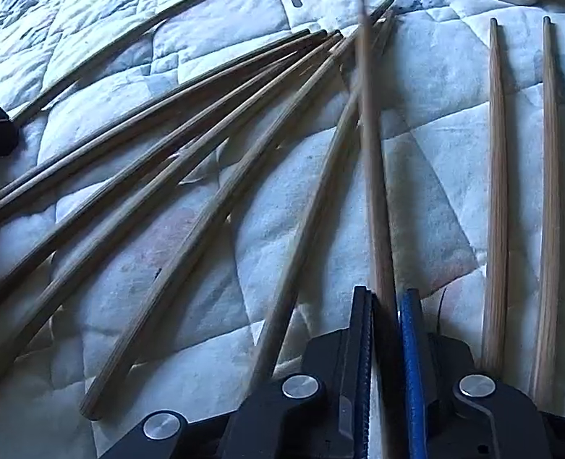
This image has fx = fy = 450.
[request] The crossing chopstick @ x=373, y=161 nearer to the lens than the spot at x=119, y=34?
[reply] Yes.
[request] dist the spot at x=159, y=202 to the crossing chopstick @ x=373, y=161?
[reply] 8.1 cm.
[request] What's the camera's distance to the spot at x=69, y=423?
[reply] 12.5 cm.
